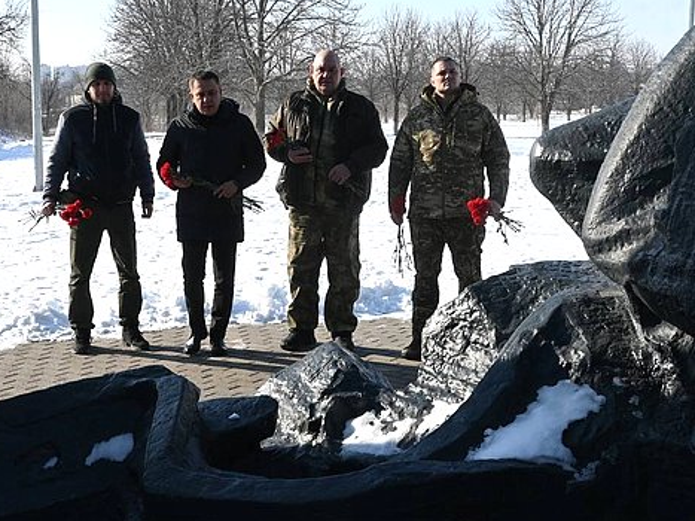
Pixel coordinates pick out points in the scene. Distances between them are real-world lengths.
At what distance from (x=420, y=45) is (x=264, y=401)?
38.6 metres

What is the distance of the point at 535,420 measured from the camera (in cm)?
213

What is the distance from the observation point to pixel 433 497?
75.5 inches

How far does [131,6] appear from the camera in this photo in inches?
1213

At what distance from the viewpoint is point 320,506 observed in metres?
1.88

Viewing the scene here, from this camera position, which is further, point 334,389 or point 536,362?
point 334,389

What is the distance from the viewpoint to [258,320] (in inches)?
278

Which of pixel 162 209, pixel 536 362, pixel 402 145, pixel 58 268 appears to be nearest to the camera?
pixel 536 362

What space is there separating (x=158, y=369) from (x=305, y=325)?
3.73 meters

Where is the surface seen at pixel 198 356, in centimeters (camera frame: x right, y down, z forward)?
(-88, 57, 599)

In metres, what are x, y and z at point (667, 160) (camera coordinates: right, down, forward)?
(0.62, -0.20, 2.01)

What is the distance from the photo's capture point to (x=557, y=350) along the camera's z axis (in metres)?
2.23

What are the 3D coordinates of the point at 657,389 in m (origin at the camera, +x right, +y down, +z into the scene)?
(0.62, 0.26, 2.08)

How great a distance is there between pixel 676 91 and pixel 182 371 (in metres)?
4.09

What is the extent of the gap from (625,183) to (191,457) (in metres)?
1.04

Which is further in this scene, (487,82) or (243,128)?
(487,82)

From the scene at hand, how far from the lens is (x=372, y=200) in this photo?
15781mm

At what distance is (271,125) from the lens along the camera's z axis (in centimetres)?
617

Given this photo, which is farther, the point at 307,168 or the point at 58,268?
the point at 58,268

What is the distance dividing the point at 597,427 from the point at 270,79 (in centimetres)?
2764

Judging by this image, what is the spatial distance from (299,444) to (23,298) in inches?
215

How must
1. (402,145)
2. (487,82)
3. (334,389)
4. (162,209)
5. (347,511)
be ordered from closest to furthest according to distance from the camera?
1. (347,511)
2. (334,389)
3. (402,145)
4. (162,209)
5. (487,82)

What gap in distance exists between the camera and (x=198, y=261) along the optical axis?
5974mm
